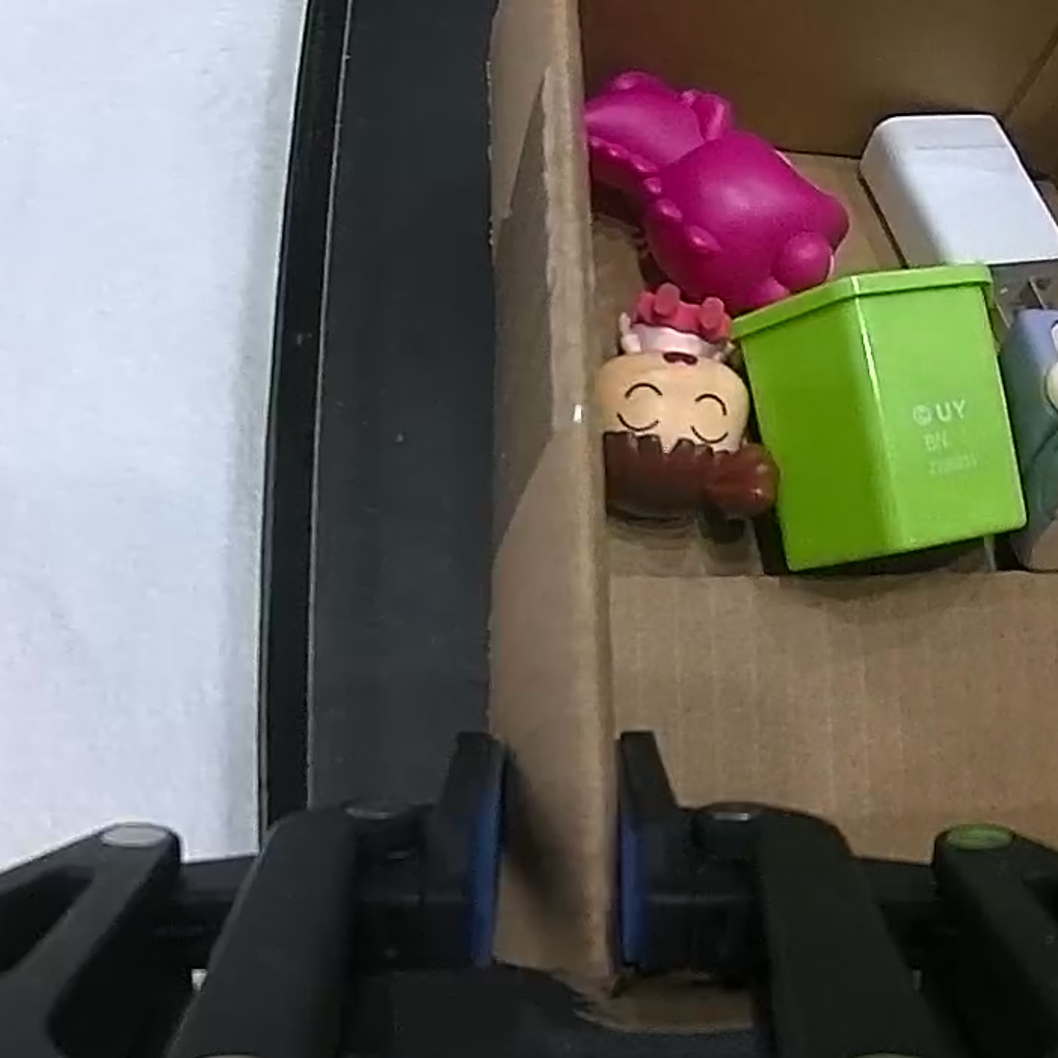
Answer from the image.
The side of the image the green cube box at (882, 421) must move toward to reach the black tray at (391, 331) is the left.
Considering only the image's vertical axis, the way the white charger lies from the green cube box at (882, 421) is up.
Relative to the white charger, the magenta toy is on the left in the image.
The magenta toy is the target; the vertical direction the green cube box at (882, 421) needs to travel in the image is up.
